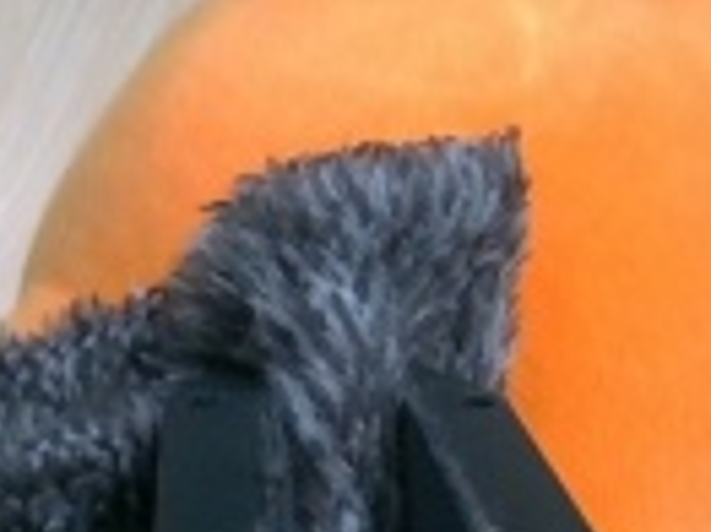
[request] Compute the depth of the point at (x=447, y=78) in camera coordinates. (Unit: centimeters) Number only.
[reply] 14.8
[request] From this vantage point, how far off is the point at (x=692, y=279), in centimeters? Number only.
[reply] 13.7
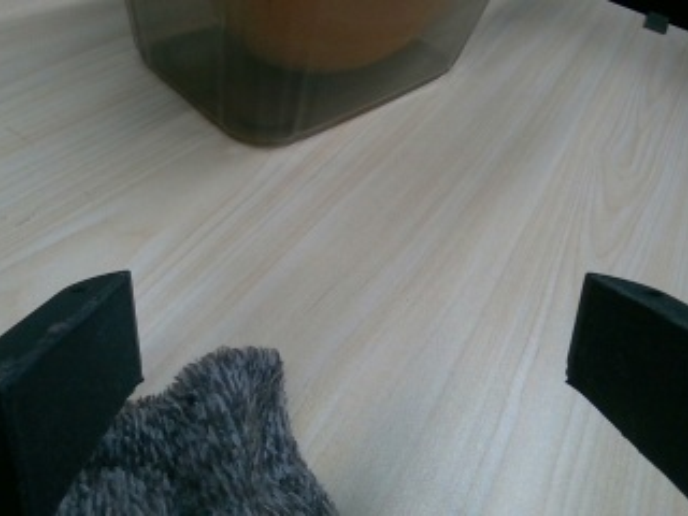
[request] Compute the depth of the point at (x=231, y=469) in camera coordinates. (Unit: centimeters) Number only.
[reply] 11.2
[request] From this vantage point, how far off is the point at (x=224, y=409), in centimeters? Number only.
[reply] 12.5
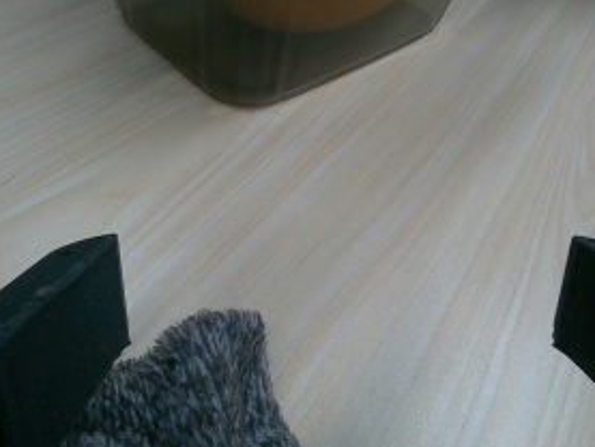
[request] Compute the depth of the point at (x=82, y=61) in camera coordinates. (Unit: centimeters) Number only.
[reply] 24.7
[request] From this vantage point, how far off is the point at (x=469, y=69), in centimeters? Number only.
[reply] 30.2
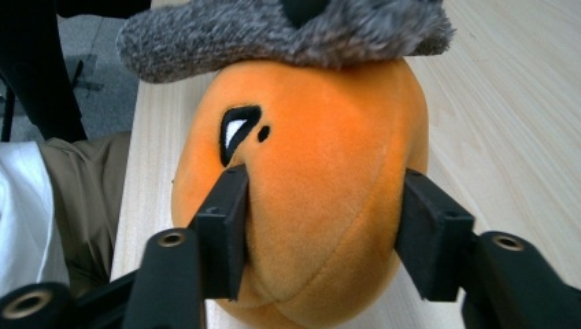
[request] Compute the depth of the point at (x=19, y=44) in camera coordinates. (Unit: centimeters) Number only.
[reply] 33.4
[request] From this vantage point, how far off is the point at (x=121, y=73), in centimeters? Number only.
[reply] 124.7
